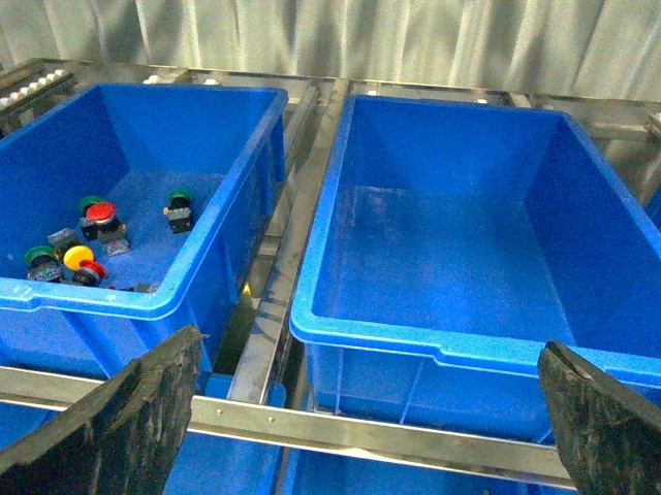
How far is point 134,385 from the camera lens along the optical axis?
0.258 ft

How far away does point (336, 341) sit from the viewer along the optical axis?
32.2 centimetres

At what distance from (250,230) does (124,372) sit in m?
0.495

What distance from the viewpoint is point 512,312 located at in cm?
54.8

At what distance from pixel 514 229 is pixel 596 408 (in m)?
0.664

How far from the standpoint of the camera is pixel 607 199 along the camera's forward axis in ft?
1.593

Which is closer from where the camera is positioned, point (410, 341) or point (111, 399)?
point (111, 399)

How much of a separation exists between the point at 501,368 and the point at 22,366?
1.639 feet

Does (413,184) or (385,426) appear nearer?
(385,426)

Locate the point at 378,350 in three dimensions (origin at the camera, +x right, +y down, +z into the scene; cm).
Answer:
(3.8, 7.5, 32.2)

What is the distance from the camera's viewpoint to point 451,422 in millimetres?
417

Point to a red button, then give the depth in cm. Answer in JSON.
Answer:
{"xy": [100, 212], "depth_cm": 62.9}

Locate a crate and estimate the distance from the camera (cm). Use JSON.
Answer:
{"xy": [93, 299], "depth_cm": 34.0}

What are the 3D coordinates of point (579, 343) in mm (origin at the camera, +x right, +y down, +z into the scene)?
(307, 110, 501)

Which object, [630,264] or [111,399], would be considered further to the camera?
[630,264]

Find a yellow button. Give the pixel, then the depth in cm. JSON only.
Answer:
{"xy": [77, 256], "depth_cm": 56.6}

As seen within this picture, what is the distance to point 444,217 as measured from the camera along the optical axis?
71.6 cm

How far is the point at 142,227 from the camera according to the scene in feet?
2.189

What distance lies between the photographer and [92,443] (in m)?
0.066

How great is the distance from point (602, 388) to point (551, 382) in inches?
0.57
